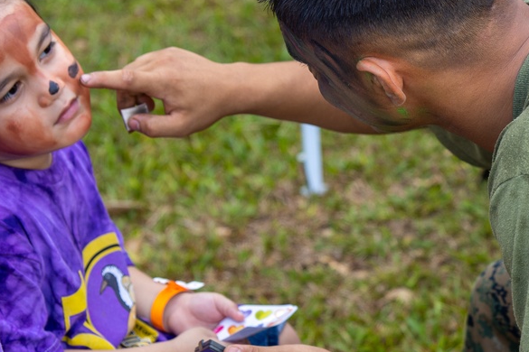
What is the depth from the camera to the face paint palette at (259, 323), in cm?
208.8
